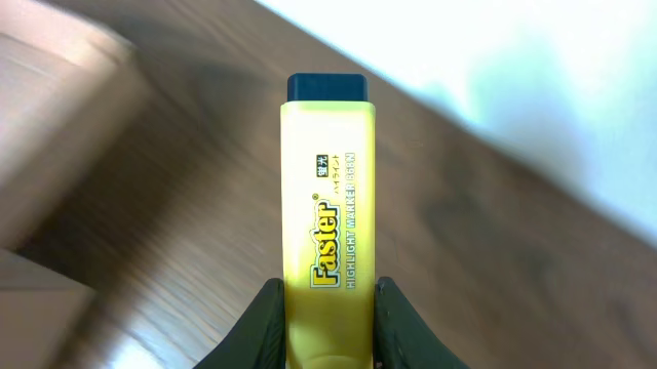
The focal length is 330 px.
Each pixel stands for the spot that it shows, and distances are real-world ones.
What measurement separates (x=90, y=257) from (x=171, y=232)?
0.208 ft

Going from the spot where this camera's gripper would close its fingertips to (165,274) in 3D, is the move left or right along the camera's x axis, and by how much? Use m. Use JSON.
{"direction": "left", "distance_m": 0.124}

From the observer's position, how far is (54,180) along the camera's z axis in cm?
27.5

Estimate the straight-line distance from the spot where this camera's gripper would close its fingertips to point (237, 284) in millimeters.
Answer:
184

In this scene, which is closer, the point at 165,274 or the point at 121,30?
the point at 165,274

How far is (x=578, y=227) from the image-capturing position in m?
0.29

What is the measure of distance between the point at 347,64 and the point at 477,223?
0.636 ft

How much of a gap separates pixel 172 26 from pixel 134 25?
3.7cm

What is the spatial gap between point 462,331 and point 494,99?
0.19 metres

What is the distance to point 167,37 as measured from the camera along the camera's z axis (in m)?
0.33

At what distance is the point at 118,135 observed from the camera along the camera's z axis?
11.47 inches

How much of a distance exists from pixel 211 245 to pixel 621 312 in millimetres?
340

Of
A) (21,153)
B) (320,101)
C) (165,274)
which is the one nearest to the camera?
(320,101)

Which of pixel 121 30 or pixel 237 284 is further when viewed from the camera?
pixel 121 30

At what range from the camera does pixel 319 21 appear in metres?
0.32

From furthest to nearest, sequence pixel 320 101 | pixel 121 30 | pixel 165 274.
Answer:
1. pixel 121 30
2. pixel 165 274
3. pixel 320 101

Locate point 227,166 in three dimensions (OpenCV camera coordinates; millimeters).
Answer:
(-85, -14, 289)

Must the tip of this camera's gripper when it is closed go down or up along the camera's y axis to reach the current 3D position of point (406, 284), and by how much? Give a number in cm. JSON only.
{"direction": "down", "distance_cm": 4.7}

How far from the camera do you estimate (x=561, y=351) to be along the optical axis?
26.0 cm

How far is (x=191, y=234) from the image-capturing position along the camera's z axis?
0.27 m

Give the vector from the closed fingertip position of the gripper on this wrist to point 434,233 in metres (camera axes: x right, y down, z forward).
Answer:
(0.093, 0.008, 0.188)

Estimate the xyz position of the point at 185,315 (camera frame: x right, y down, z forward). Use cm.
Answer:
(-10.6, 10.0, 25.1)

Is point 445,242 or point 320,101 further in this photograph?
point 445,242

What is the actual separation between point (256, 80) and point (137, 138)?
4.68 inches

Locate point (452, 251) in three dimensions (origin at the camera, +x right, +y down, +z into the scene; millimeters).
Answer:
(106, 58, 279)

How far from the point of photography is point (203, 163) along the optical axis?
28.9 cm

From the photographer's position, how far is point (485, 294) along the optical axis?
0.885 feet
